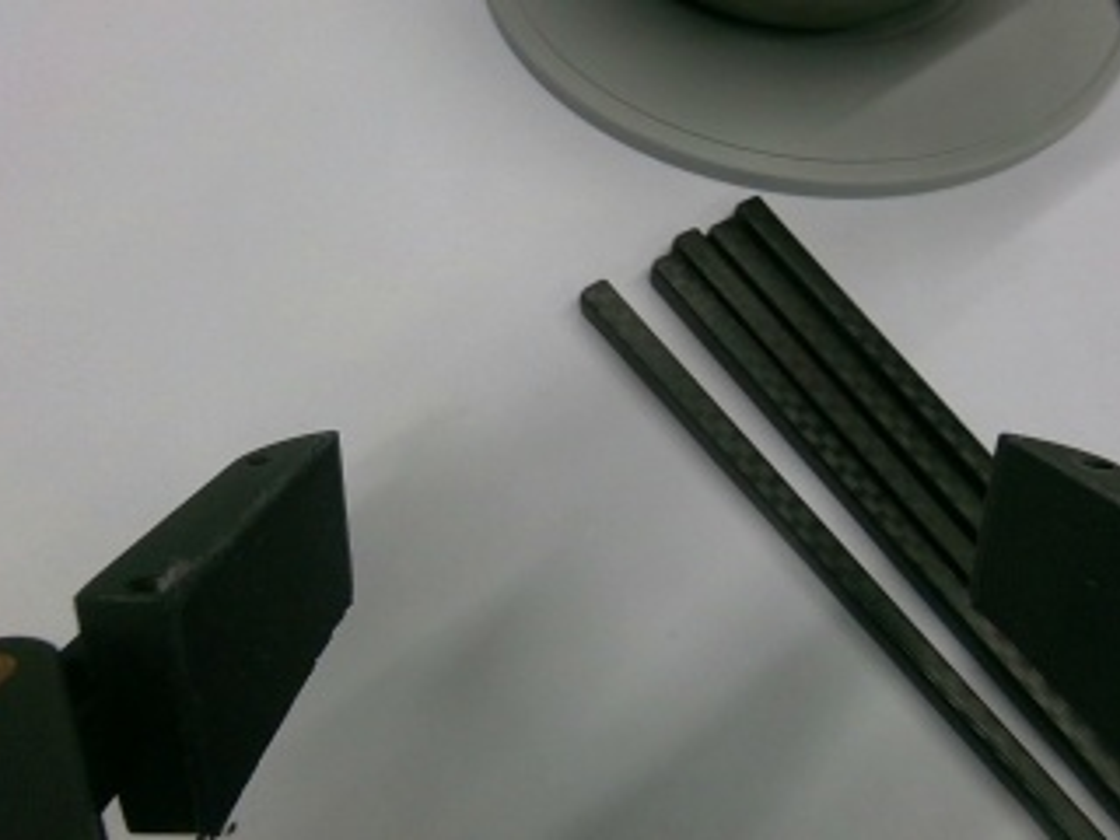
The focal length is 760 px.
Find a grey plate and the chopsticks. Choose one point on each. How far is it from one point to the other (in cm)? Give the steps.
Grey plate: pixel (834, 113), depth ≈ 16.0 cm
Chopsticks: pixel (834, 411), depth ≈ 13.3 cm
Offset across the image ≈ 6.4 cm
Depth offset = 16.0 - 13.3 = 2.7 cm
Total distance = sqrt(offset across the image^2 + depth offset^2) = sqrt(6.4^2 + 2.7^2) = 6.9 cm
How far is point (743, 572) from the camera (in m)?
0.12
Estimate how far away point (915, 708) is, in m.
0.12
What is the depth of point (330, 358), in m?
0.14
